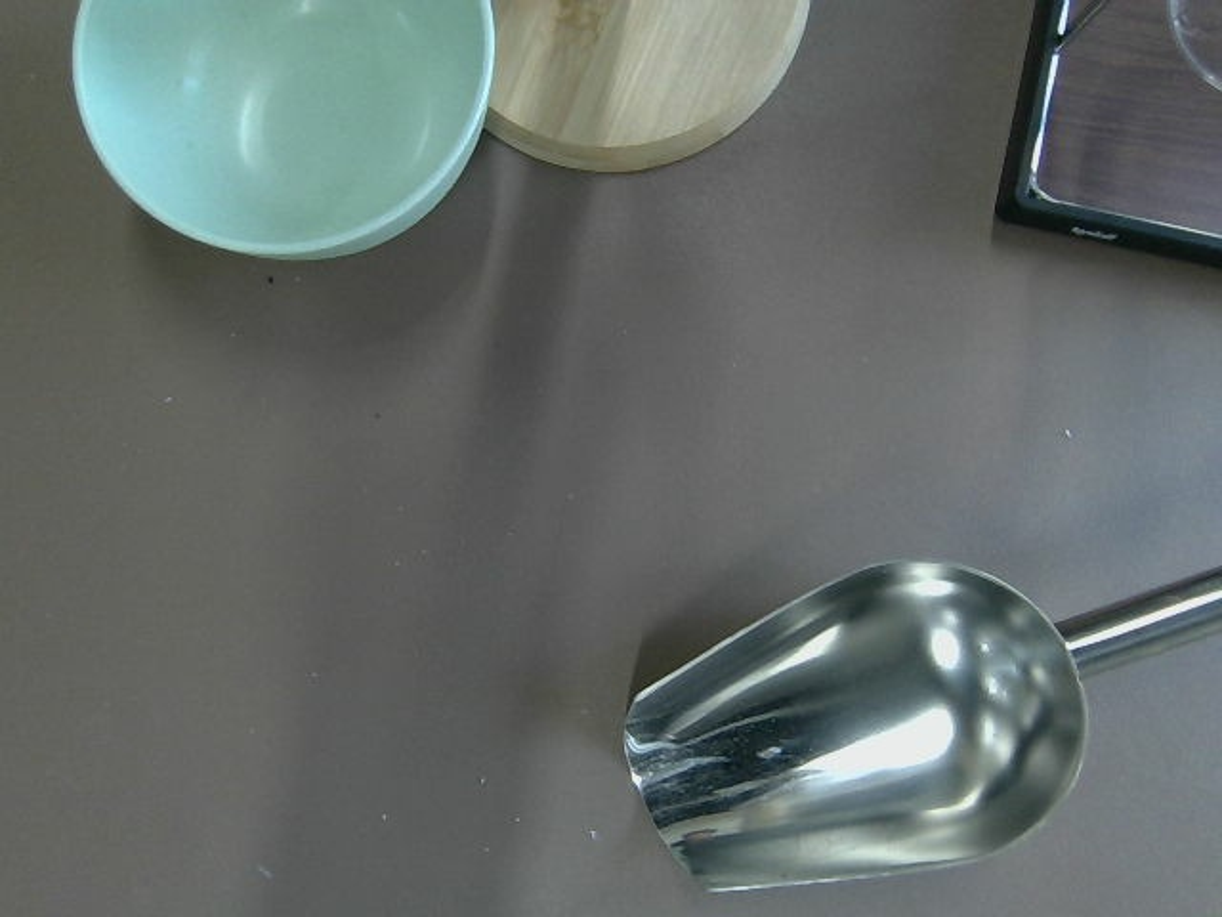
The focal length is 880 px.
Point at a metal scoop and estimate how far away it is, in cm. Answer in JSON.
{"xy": [862, 726], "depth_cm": 29.7}
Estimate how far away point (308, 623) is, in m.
0.323
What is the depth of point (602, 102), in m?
0.325
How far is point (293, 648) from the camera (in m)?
0.323
